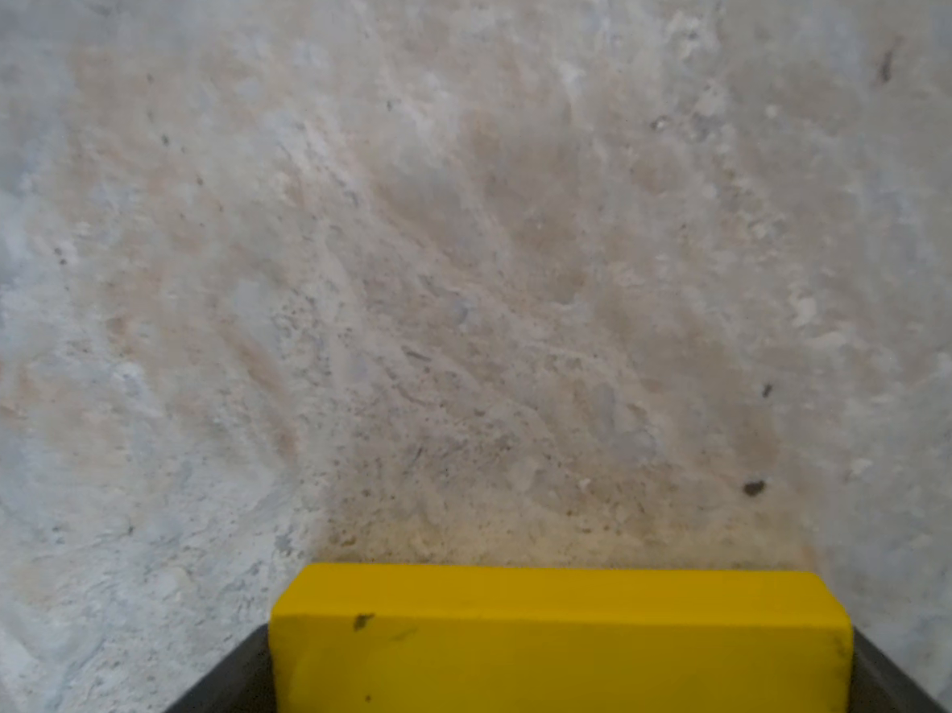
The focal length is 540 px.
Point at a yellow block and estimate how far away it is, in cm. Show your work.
Location: (452, 674)
Edges: (275, 674), (847, 684)
Size in pixels = √((847 - 275)² + (684 - 674)²) = 572 px
True size ≈ 8.8 cm
Distance = focal length · true size / size in pixels = 540 · 8.8 / 572 = 8.3 cm
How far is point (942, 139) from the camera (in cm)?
8.3
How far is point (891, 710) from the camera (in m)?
0.07
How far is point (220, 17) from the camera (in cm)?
8.7
